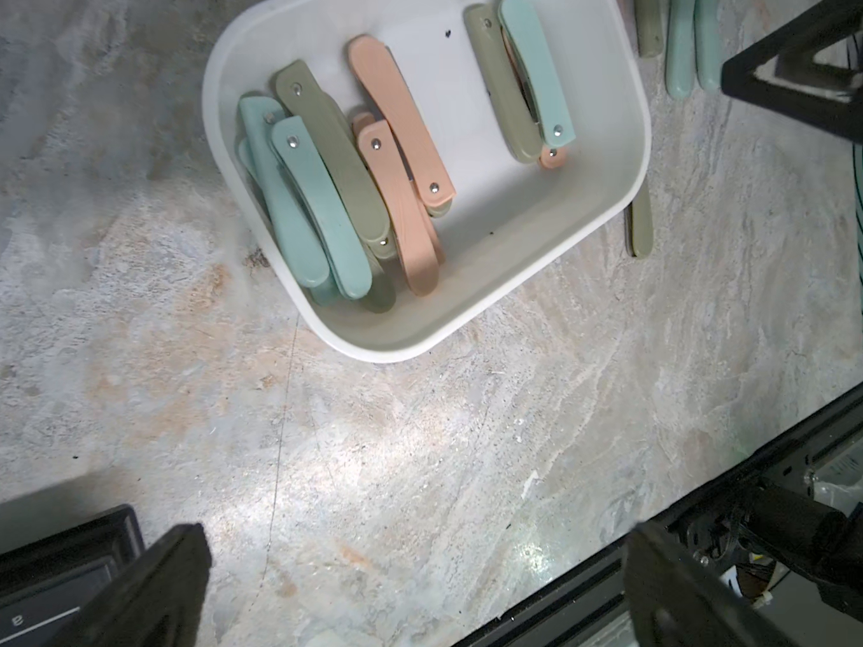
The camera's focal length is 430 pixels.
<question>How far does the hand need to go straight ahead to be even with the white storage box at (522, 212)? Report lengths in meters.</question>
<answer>0.237 m</answer>
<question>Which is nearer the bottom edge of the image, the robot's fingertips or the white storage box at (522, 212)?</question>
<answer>the robot's fingertips</answer>
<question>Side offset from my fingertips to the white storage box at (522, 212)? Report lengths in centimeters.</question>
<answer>8.0 cm right</answer>
